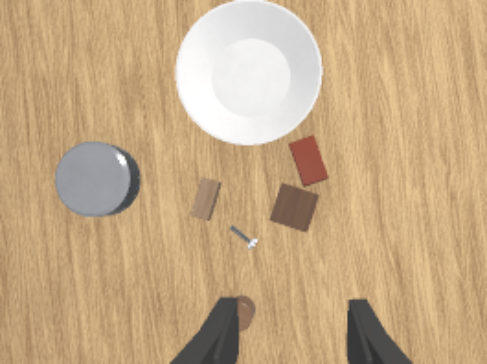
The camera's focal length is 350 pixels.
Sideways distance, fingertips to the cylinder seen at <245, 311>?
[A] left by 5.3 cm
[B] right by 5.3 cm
[A]
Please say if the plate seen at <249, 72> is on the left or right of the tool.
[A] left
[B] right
[A]
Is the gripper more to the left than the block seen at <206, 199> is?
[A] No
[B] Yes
[A]
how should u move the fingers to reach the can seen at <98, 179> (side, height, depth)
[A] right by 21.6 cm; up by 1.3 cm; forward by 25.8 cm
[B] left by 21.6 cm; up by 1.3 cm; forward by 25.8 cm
[B]
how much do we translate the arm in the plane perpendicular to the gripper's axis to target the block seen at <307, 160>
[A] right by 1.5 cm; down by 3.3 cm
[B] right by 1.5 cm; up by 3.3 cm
[B]
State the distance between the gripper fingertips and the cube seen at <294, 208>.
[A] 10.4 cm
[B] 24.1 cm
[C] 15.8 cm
[B]
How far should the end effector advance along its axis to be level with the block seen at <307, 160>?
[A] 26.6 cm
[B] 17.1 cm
[A]
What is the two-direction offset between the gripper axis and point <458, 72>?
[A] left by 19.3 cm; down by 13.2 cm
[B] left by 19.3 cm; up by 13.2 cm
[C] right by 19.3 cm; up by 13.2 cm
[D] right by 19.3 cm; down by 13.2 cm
[C]
